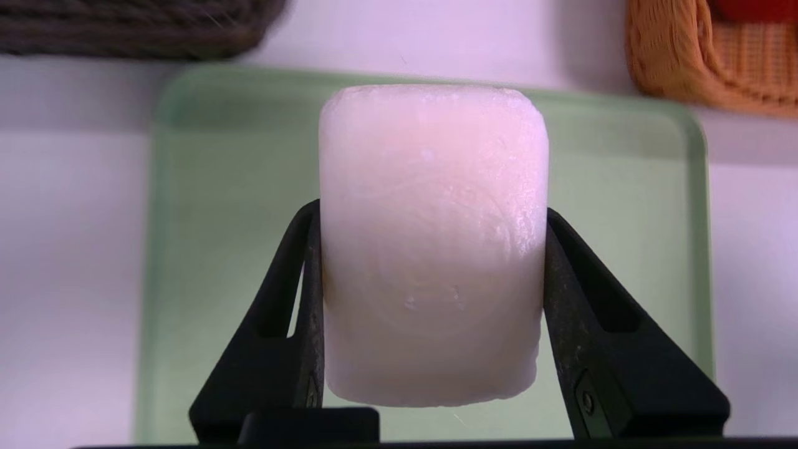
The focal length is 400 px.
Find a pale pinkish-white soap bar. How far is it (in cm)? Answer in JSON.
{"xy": [433, 244], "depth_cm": 10.9}
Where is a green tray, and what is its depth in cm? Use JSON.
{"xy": [206, 188], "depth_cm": 25.7}
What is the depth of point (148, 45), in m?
0.175
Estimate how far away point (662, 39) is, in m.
0.259
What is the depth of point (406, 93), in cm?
10.8
